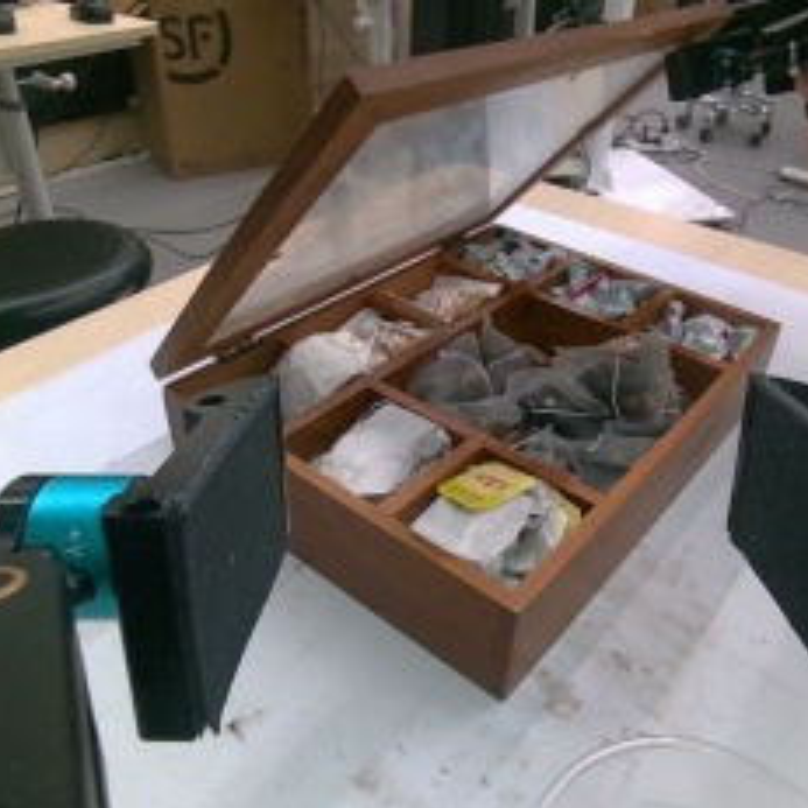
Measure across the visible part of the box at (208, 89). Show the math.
Real span: about 54.3 cm
Edge pixels: (138, 89), (309, 89)
Apparent span = 309 - 138 = 171 px
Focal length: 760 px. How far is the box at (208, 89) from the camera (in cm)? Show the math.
Depth = focal length * real span / apparent span = 760 * 54.3 / 171 = 241.3 cm
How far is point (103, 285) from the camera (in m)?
1.016
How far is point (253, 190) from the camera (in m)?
2.430
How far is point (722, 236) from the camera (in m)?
0.675
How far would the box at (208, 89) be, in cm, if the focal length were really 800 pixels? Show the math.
Depth = focal length * real span / apparent span = 800 * 54.3 / 171 = 254.0 cm
